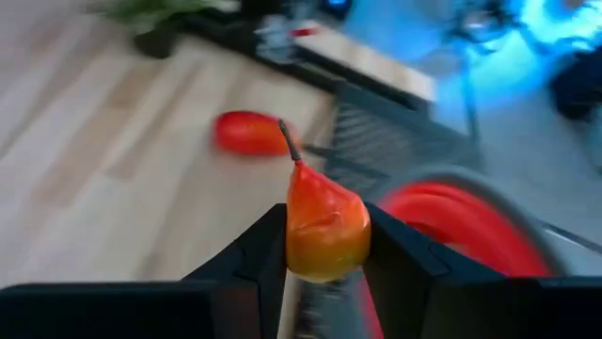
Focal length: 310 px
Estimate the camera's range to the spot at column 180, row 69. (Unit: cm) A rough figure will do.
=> Looks like 46 centimetres.
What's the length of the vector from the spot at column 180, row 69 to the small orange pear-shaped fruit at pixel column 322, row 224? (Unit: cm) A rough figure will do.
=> Best guess: 45 centimetres.
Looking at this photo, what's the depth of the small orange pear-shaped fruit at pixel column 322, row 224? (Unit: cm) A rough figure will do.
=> Maybe 9 centimetres.
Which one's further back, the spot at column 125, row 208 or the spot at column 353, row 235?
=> The spot at column 125, row 208, it's more distant.
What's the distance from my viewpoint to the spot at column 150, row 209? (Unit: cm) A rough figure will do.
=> 35 centimetres or so.
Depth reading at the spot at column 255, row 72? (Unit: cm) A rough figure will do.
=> Maybe 51 centimetres.
